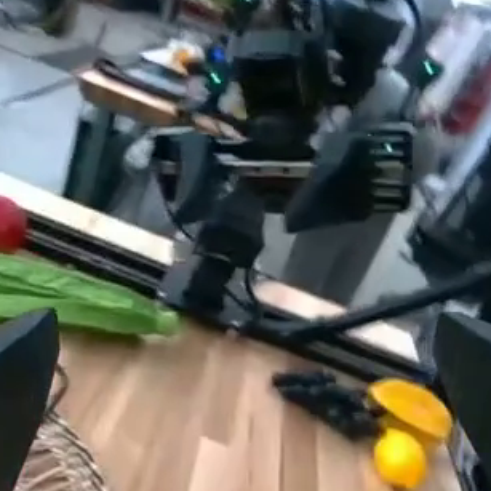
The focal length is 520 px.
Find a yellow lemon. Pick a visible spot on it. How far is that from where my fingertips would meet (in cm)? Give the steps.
Where the fingertips would meet: pixel (259, 336), depth: about 11.0 cm
Yellow lemon: pixel (402, 463), depth: about 57.2 cm
Forward = object depth - fingertip depth = 57.2 - 11.0 = 46.2 cm
Right of the fingertips: about 20.2 cm
Down from the fingertips: about 22.3 cm
Straight-line distance = sqrt(forward^2 + right^2 + down^2) = sqrt(46.2^2 + 20.2^2 + 22.3^2) = 55.1 cm
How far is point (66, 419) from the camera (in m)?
0.510
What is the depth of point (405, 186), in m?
0.359
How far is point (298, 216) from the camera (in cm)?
35.6
